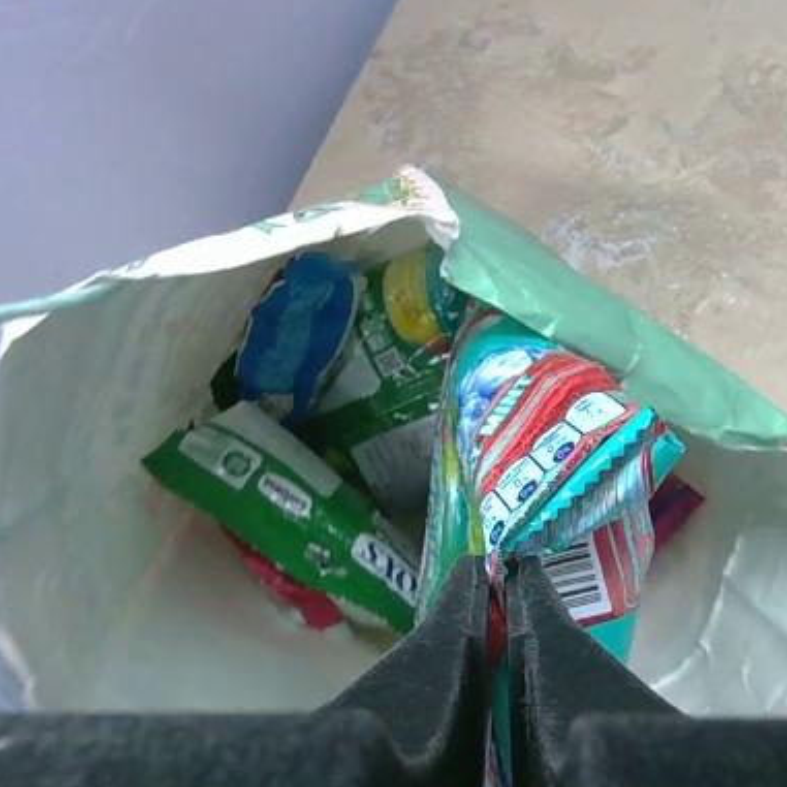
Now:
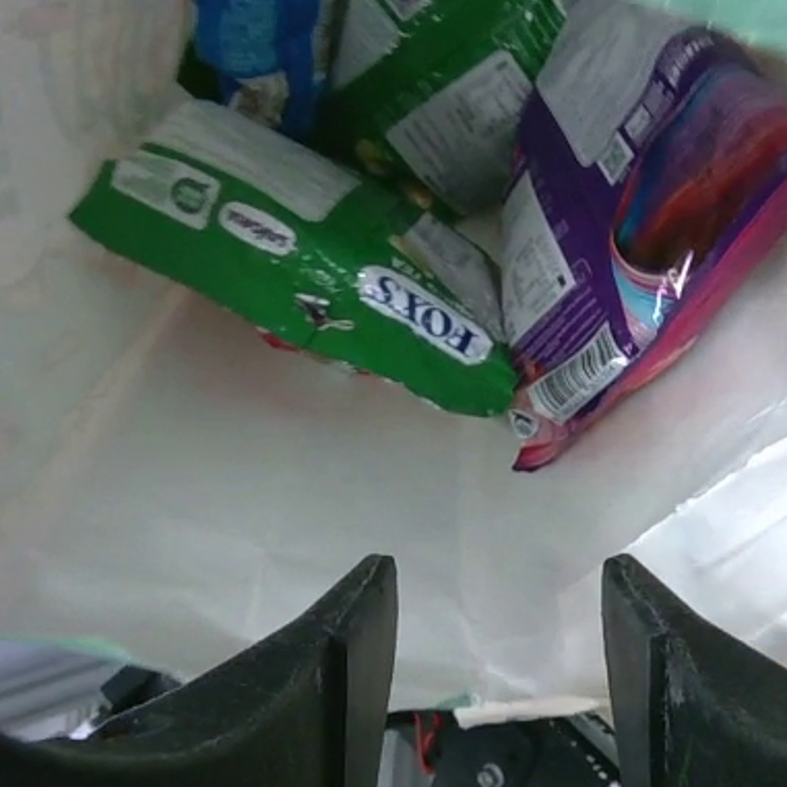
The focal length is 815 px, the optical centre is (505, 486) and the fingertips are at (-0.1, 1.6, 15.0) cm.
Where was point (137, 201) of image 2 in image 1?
[194, 461]
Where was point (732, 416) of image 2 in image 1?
[634, 660]
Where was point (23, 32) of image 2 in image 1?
[169, 330]
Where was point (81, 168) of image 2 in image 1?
[157, 426]
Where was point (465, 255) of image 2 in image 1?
[405, 542]
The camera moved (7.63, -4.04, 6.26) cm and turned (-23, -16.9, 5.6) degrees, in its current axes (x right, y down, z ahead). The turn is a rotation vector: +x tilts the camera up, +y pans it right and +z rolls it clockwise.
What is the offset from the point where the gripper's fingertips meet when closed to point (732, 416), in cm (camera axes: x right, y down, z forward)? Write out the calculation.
In image 1: (634, 660)
Lens distortion: small
Without the rotation = (634, 660) rotated by (23, 16.9, -5.6) degrees = (905, 299)
Parallax in x = 905 - 732 = 173 px
Pixels from centre = 905 - 505 = 400 px
Depth = (focal length × move right - pixels from centre × move ahead) / parallax = (815 × 7.63 - 400 × 6.26) / 173 = (6218.45 - 2504) / 173 = 3714.45 / 173 = 21.5 cm
Right of the camera = (x - centre x) × depth / focal length = (732 - 505) × 21.5 / 815 = 6.0 cm
Down from the camera = (y - centre y) × depth / focal length = (416 - 486) × 21.5 / 815 = -1.8 cm
From the fingertips = (right, down, depth) - fingertips = (6.0, -1.8, 21.5) - (-0.1, 1.6, 15.0) = (6.1, -3.4, 6.5) cm
Between the fingers? no
